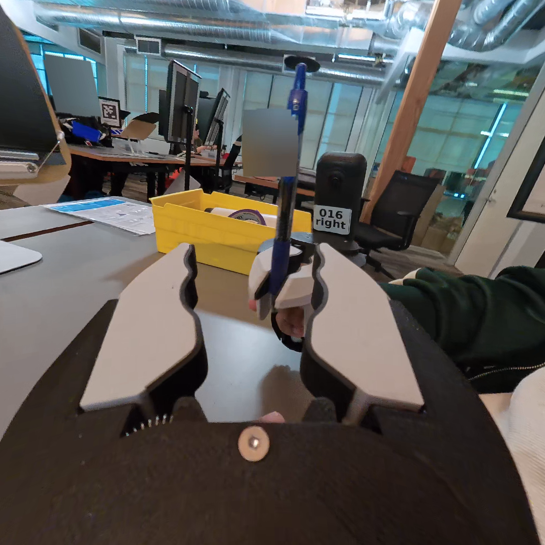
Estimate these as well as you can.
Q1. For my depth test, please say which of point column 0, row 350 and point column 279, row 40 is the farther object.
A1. point column 279, row 40

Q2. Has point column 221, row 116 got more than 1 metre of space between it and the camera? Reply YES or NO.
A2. YES

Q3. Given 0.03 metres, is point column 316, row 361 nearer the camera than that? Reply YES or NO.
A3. NO

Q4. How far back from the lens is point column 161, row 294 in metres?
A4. 0.09 metres

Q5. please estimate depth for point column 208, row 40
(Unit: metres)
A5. 4.71 metres

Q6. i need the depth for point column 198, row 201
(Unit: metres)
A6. 0.63 metres

